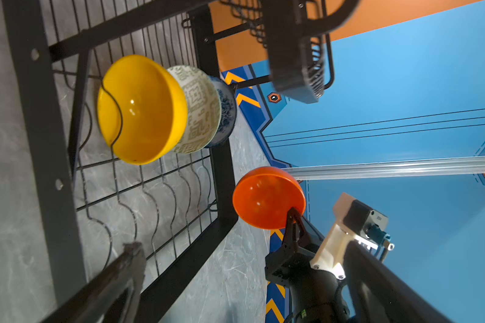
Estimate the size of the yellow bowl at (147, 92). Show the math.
True size ≈ 11.6 cm
Opposite edges: (108, 70), (171, 149)
Size in pixels = sqrt((171 - 108)^2 + (149 - 70)^2) = 101 px
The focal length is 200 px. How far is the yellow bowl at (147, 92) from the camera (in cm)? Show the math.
Depth = focal length * true size / size in pixels = 200 * 11.6 / 101 = 23.0 cm
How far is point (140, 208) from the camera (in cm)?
29.2
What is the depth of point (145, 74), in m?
0.235
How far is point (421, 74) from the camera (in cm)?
53.7
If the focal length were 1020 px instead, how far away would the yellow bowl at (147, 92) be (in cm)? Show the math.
Depth = focal length * true size / size in pixels = 1020 * 11.6 / 101 = 117.1 cm
